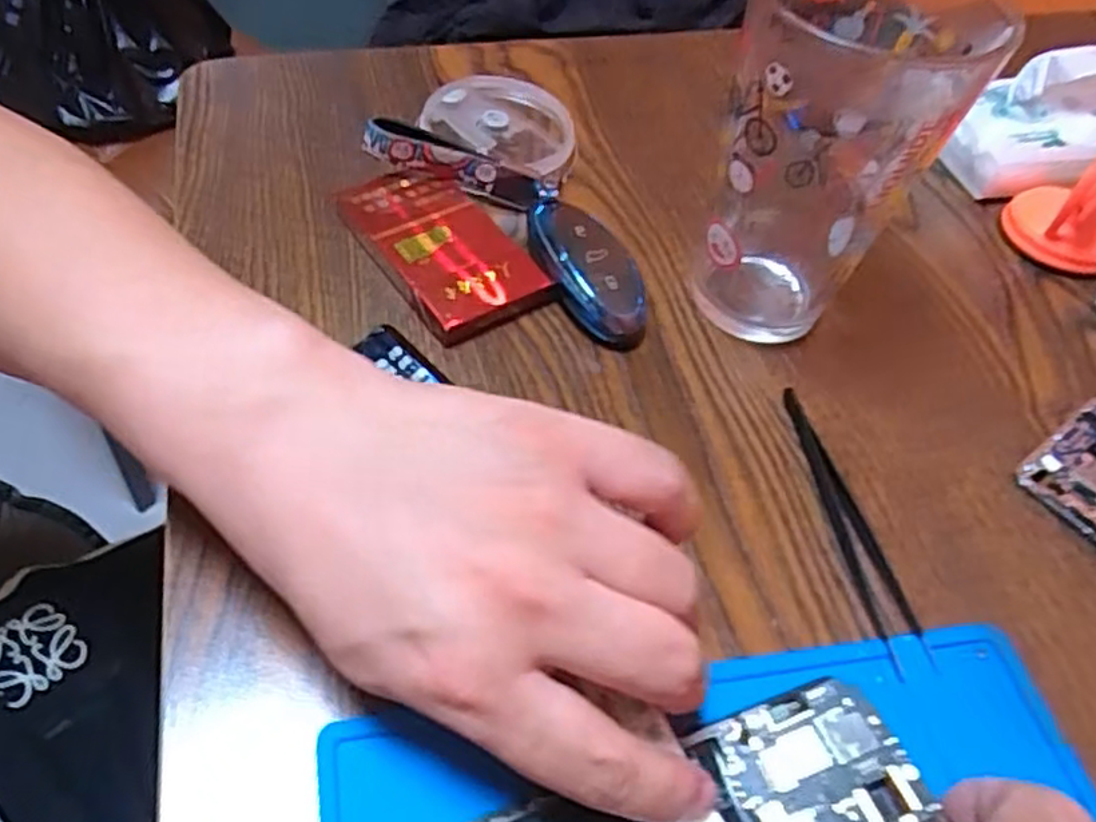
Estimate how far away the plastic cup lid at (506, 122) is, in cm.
45.0
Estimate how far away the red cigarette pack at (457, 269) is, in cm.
39.0
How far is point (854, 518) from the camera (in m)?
0.311
